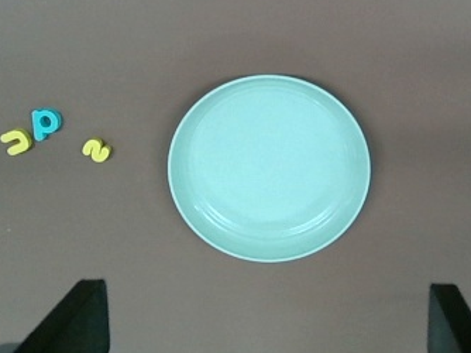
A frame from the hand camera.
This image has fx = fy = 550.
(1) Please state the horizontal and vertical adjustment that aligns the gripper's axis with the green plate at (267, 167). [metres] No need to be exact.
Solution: left by 0.03, down by 0.06
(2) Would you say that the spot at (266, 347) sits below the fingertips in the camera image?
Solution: yes
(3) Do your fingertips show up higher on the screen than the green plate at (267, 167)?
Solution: no
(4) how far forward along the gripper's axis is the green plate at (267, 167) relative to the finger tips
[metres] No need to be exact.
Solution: 0.39
